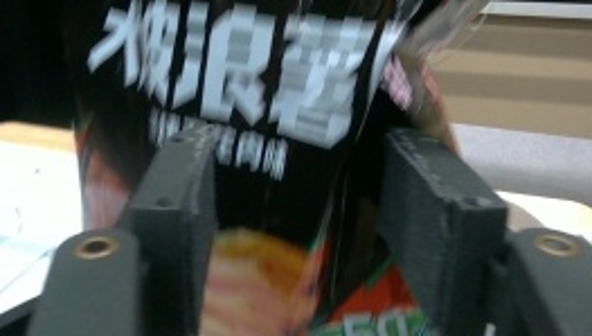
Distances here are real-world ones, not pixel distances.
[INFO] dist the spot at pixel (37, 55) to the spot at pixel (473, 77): 4.4 ft.
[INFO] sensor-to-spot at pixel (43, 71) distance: 4.8 ft.
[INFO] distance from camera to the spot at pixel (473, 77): 5.0 ft.
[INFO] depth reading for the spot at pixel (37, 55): 4.7 ft.
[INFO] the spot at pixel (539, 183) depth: 6.5 ft.
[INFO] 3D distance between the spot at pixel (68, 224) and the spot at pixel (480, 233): 1.5 ft.
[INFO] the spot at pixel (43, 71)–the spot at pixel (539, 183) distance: 6.1 ft.
